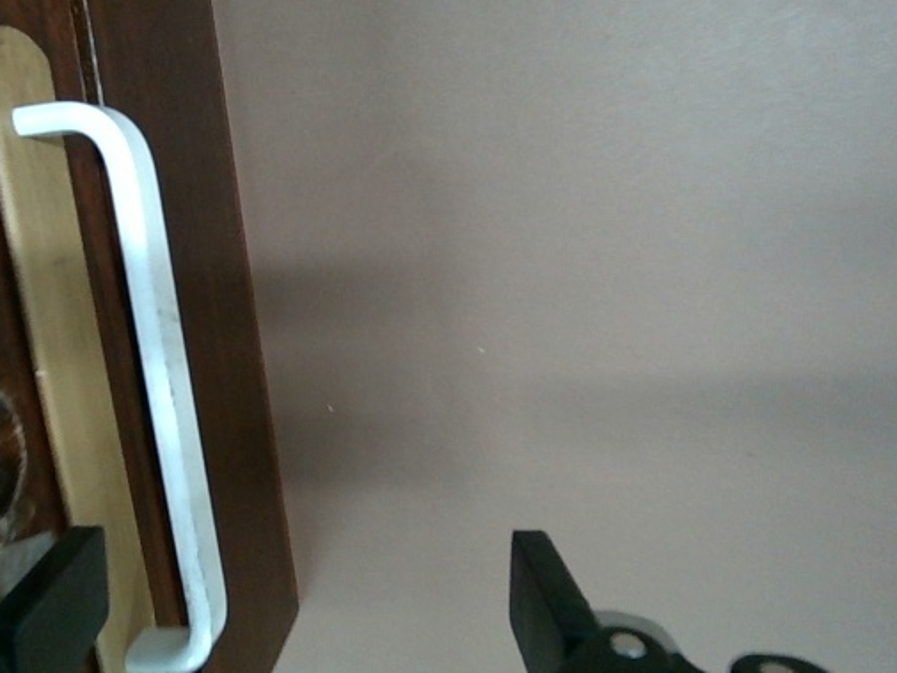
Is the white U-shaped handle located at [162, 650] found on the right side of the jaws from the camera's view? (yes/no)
no
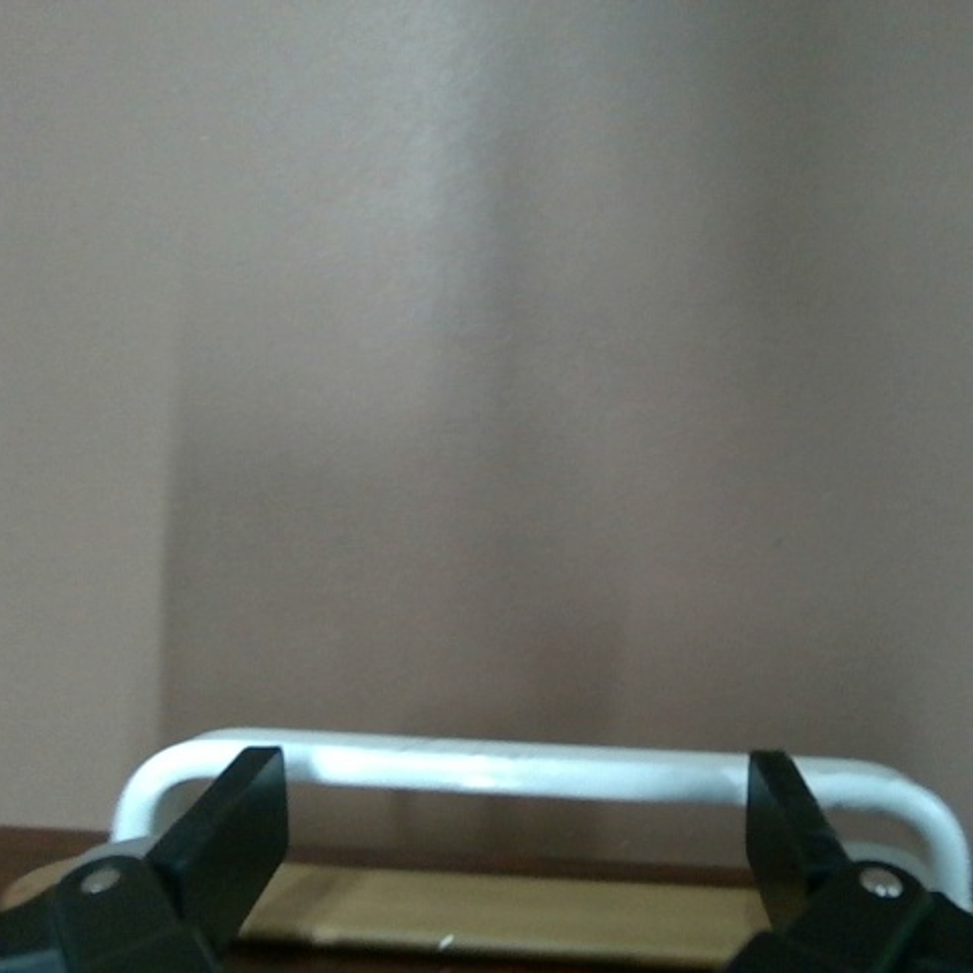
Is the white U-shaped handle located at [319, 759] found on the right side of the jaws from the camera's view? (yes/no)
no
